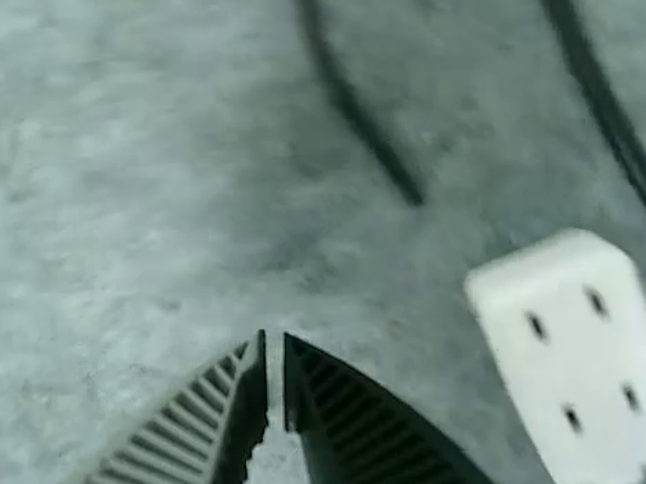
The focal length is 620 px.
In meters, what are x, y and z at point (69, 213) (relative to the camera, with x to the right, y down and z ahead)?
(-0.056, -0.006, 0.141)

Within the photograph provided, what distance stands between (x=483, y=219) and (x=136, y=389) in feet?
0.29

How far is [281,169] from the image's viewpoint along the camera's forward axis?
0.450 feet

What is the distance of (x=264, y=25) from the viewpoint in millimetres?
133

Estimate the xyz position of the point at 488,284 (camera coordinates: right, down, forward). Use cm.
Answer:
(3.3, 0.9, 12.5)

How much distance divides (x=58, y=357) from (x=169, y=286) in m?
0.03

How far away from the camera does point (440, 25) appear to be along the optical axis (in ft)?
0.43

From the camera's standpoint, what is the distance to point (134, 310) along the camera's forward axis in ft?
0.47

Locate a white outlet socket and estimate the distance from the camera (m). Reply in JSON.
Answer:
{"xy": [577, 360], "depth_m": 0.119}

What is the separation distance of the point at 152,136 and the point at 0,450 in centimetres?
8.4

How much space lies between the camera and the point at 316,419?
9.6 centimetres

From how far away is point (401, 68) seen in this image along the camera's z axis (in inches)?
5.22

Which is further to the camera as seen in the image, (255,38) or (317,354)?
(255,38)

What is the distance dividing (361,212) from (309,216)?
12mm

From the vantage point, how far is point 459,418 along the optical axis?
0.14 m

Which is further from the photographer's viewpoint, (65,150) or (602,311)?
(65,150)

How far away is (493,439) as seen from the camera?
143mm
